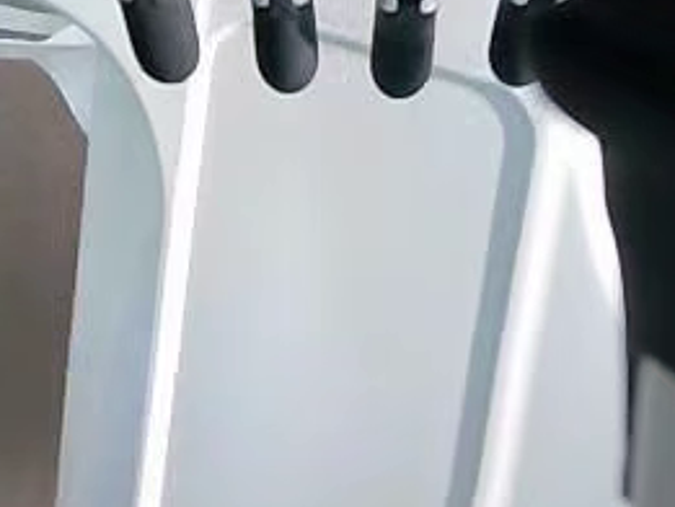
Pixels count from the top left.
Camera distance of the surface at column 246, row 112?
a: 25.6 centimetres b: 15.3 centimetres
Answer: a
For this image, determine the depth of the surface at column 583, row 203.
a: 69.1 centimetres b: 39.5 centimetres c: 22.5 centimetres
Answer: c
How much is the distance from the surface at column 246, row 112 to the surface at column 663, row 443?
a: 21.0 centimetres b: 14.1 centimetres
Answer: a
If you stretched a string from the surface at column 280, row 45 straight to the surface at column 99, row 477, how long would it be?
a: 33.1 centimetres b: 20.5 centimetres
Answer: b
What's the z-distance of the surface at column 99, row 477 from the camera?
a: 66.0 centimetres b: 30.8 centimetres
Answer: b
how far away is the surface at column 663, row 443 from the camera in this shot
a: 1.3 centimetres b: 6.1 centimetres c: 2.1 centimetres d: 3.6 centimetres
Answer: b
